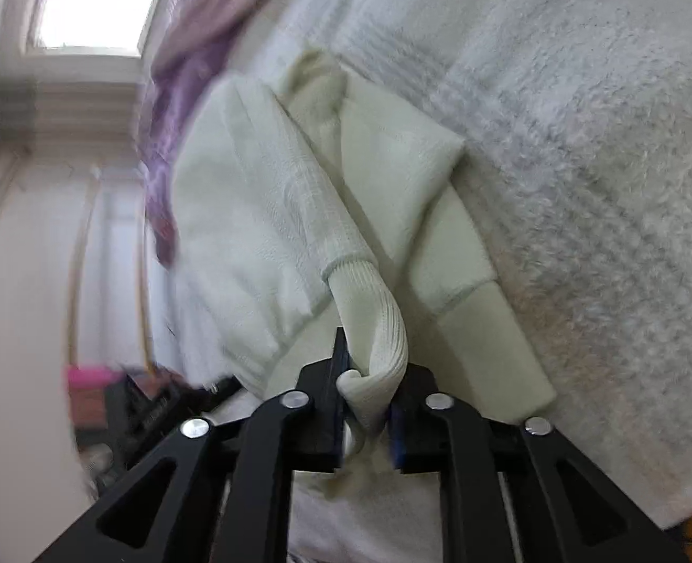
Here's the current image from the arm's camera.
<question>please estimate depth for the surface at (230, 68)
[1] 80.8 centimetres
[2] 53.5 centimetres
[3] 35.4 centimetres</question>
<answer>2</answer>
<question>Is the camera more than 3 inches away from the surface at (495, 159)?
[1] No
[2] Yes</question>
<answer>2</answer>
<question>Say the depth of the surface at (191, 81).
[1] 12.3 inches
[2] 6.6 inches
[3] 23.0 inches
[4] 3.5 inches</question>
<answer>3</answer>
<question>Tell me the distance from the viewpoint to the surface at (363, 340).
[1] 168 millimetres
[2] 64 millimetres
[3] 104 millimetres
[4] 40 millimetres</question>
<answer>3</answer>
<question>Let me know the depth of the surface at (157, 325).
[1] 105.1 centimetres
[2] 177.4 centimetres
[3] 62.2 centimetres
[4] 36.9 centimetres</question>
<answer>2</answer>
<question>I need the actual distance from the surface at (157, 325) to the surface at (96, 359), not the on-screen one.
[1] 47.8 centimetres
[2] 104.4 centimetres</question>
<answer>1</answer>
